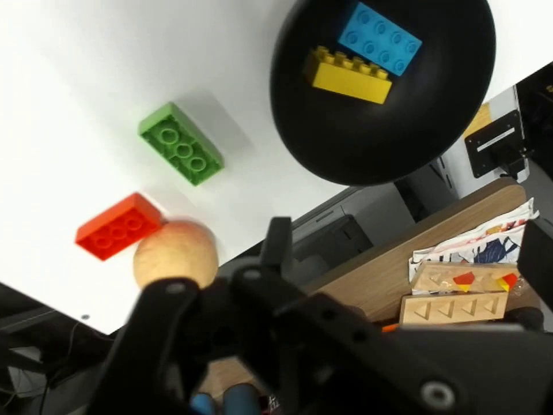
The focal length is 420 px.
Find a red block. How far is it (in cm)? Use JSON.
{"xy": [119, 226], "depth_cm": 36.4}
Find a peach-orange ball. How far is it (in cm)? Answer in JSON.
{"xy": [177, 251], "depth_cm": 36.0}
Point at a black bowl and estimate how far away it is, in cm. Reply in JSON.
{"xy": [396, 139], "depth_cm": 37.1}
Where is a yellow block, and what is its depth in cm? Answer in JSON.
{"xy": [352, 81], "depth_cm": 33.0}
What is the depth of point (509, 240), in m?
0.708
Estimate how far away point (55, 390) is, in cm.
162.9
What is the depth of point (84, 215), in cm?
37.1
